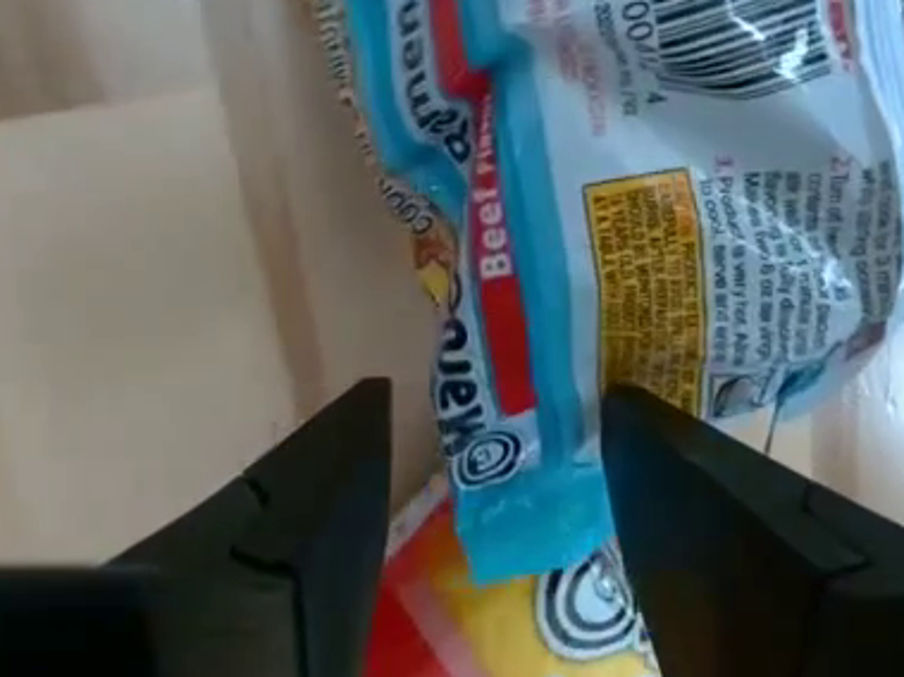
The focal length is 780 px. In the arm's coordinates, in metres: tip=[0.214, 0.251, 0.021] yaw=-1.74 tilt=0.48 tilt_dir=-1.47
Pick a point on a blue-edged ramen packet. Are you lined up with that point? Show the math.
Blue-edged ramen packet: pixel (669, 160)
Spot straight below the gripper: (505, 413)
Offset right in the image ~ 0.011 m
Offset up in the image ~ 0.036 m
Image right, in the arm's axes = (cos(yaw), sin(yaw)) = (cos(-1.74), sin(-1.74)) = (-0.168, -0.986)
Image up, in the arm's axes = (-sin(yaw), cos(yaw)) = (0.986, -0.168)
Move = offset right * image right + offset up * image up = 0.011 * (-0.168, -0.986) + 0.036 * (0.986, -0.168) = (0.034, -0.017) m
New position = tip + move = (0.214, 0.251) + (0.034, -0.017) = (0.248, 0.234) m
Distance to move = sqrt(0.034**2 + (-0.017)**2) = 0.038 m
Lined up (within 0.02 m)? 0.038 >= 0.02, so no
